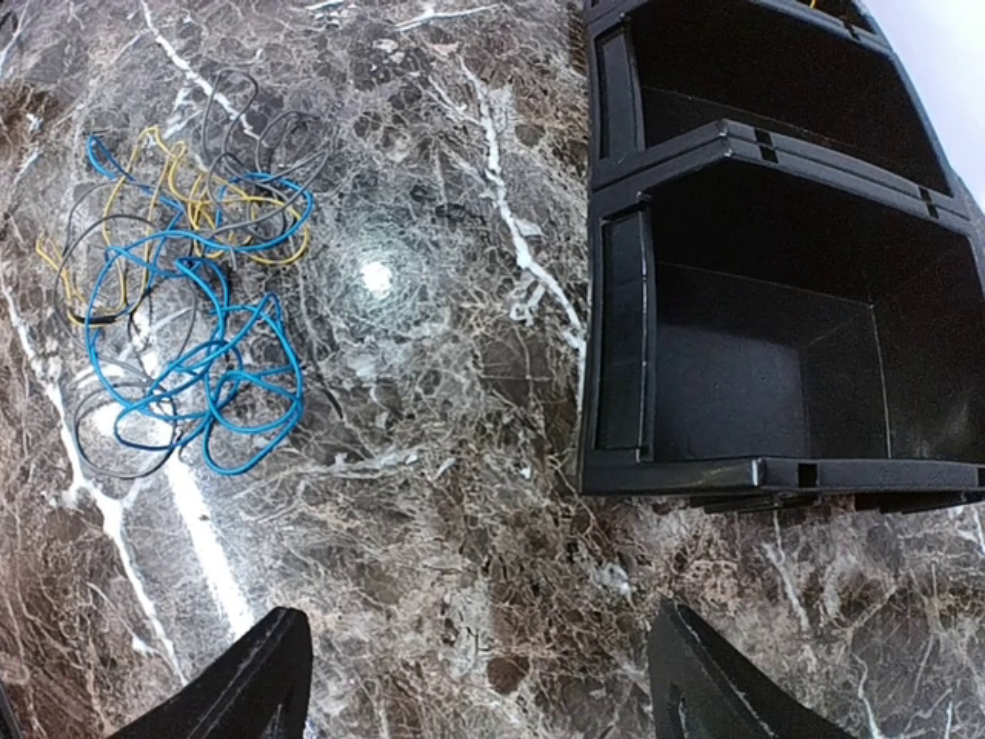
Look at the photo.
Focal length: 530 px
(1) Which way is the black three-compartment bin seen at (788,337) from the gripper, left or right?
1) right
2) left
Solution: 1) right
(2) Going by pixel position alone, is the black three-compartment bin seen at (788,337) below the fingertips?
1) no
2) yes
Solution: 1) no
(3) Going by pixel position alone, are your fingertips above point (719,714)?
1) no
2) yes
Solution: 2) yes
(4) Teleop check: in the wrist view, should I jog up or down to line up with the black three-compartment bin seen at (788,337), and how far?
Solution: 6 mm up
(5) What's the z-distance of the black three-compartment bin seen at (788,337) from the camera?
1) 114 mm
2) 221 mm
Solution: 2) 221 mm
